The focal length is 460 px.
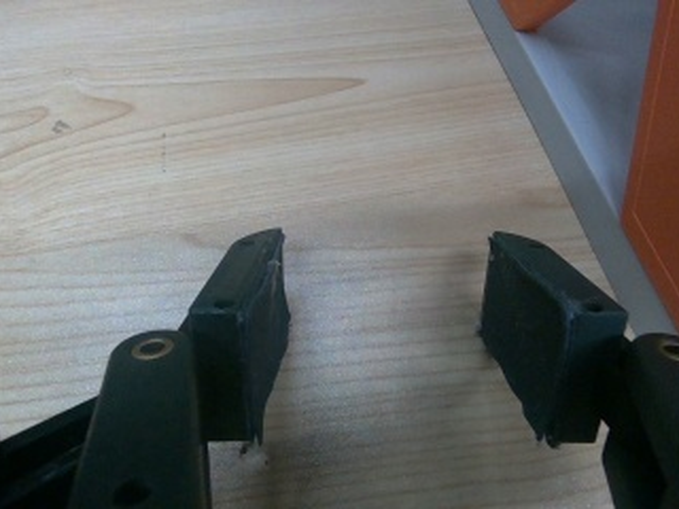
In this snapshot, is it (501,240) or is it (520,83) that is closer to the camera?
(501,240)

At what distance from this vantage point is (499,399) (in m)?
0.101

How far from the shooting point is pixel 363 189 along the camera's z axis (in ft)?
0.421

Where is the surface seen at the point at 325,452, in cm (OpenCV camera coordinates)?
(-0.3, 4.1, 9.5)

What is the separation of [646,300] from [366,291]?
0.064 metres

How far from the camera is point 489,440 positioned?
96 mm

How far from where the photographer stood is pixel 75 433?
6.3 centimetres

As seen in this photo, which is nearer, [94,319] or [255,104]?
[94,319]

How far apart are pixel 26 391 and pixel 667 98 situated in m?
0.147

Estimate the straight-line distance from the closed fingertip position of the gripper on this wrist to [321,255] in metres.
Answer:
0.018

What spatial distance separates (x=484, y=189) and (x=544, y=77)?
0.040 meters

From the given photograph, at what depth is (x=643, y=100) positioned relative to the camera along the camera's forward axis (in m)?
0.095

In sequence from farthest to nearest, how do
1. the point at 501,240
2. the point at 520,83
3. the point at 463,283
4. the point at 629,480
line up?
the point at 520,83
the point at 463,283
the point at 501,240
the point at 629,480

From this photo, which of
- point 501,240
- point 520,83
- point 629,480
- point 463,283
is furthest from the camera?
point 520,83

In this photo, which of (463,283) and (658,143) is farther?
(463,283)

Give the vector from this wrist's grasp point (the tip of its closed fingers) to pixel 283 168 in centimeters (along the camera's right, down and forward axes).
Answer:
(-2.7, -3.2, 1.8)

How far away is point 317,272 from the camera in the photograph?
0.380ft

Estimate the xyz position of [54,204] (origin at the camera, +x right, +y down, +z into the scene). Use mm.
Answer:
(-78, -14, 125)

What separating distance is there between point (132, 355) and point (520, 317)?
2.49 inches

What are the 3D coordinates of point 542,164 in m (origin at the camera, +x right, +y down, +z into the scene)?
(0.059, -0.026, 0.133)

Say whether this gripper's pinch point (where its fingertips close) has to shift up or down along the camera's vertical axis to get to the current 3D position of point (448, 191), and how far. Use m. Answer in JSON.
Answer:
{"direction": "up", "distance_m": 0.025}

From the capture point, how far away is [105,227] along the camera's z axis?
0.122 metres

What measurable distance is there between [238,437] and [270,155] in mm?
84

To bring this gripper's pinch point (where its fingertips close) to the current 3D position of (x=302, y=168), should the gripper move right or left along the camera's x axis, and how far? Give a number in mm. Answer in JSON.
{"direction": "left", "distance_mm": 21}

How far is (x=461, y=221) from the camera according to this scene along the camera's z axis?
123mm

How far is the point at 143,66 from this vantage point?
0.153 metres

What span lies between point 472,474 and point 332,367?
0.119 ft
